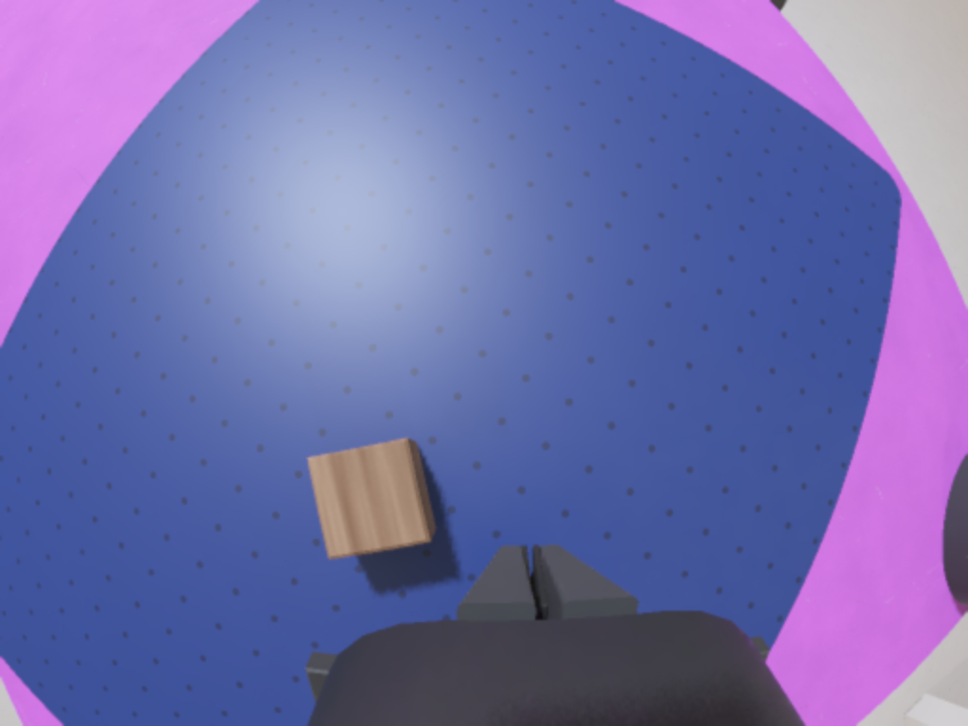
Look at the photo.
How much does the wrist need to advance for the fingertips to be even with point (679,450)?
=> Around 40 millimetres
In the wrist camera image, what side-to-side and up-down translation aligns the tool tip with the block?
=> Left: 43 millimetres, then up: 19 millimetres
Tell me how to nudge the arm so it's aiming right at point (324,276).
=> Left: 71 millimetres, then up: 79 millimetres
To get the tool pointing straight at point (679,450), which way do I go and by how much?
=> Right: 56 millimetres, then up: 19 millimetres
Does the end effector have to travel left to line up with point (292,91)? Reply YES or NO.
=> YES
If the hand keeps moving straight where it points, how far until the fingertips are level with point (292,91)?
=> Around 88 millimetres
